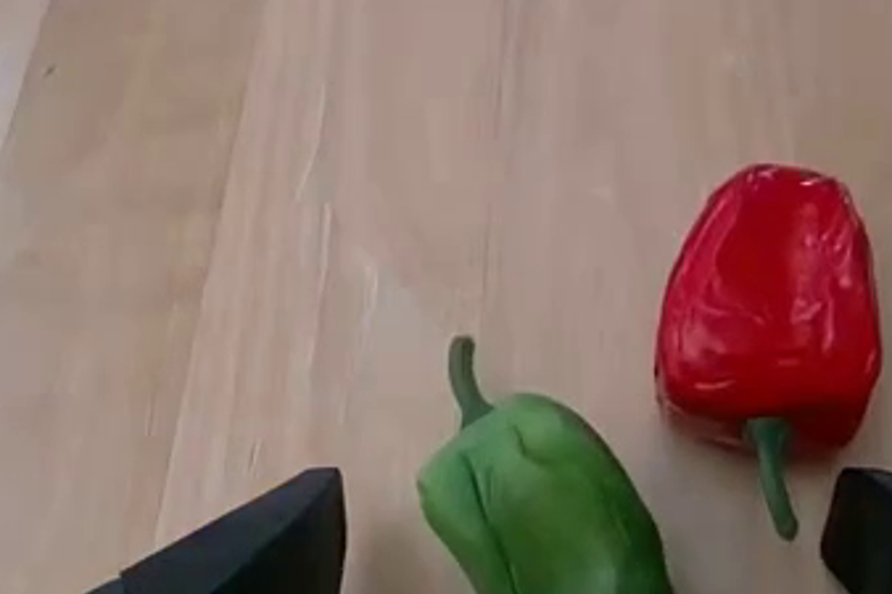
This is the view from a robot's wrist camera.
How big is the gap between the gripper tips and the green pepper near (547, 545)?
2.0 centimeters

